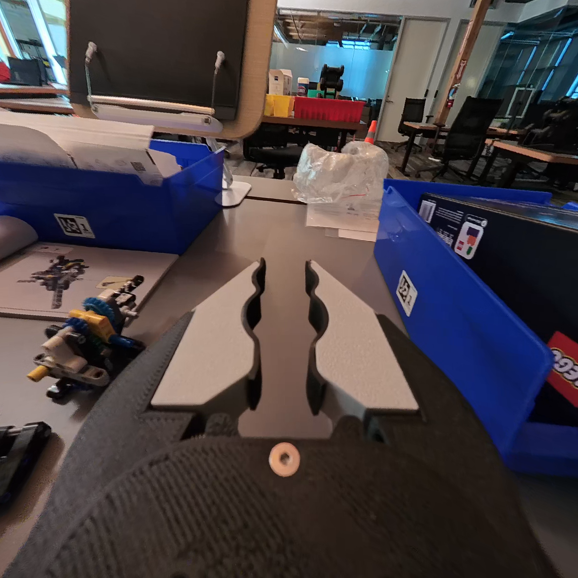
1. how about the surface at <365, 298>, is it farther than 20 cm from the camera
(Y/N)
Y
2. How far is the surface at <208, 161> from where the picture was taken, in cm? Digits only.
36.4
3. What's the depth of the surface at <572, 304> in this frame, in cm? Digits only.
14.5
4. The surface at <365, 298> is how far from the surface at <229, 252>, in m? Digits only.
0.192
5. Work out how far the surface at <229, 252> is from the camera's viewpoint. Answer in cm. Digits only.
35.3
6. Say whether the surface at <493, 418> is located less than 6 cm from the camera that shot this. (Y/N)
N
